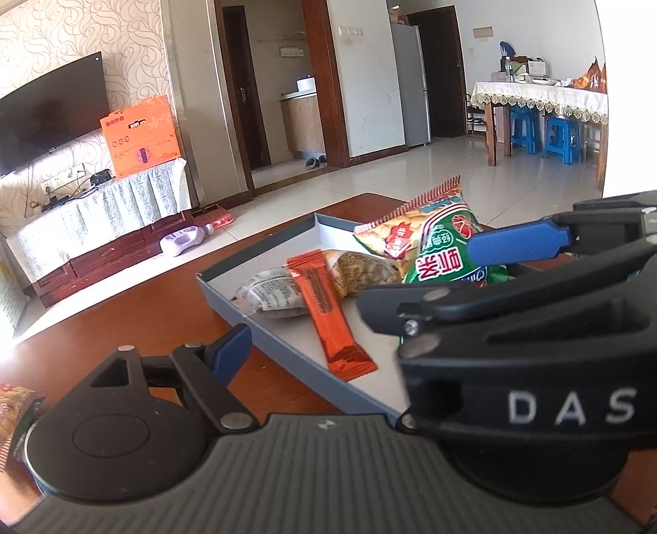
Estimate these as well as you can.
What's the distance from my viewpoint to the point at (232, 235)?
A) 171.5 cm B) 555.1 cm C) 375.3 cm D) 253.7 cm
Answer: A
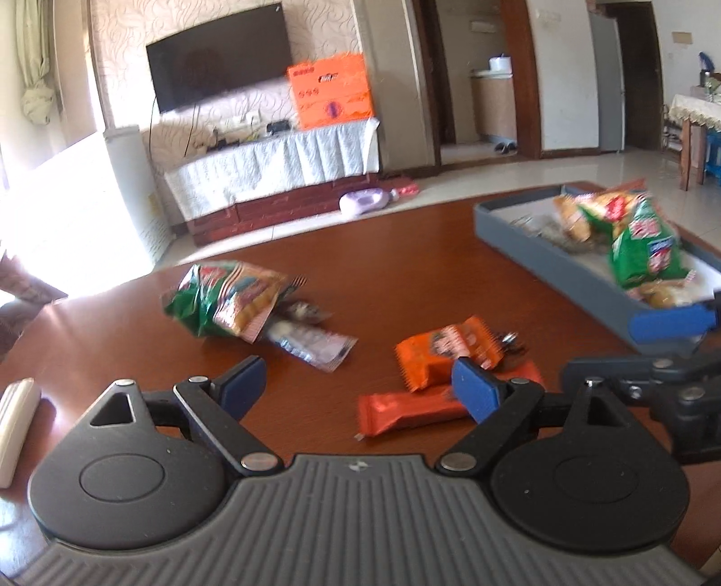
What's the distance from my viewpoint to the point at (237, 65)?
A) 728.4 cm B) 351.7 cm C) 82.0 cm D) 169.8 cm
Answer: D
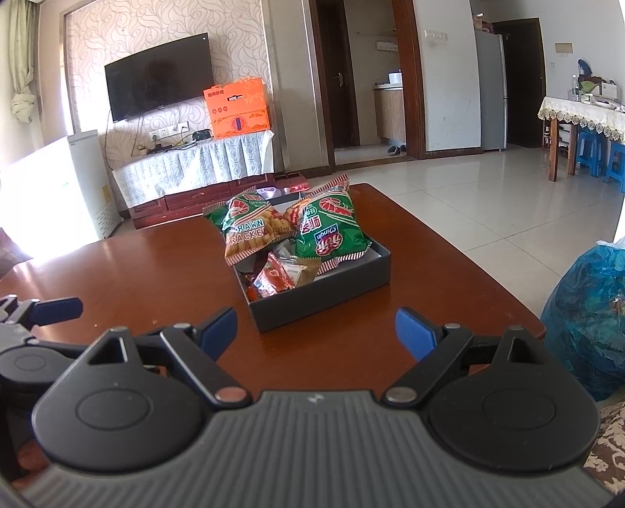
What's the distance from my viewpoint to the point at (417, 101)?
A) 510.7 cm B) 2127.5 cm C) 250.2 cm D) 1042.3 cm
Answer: C
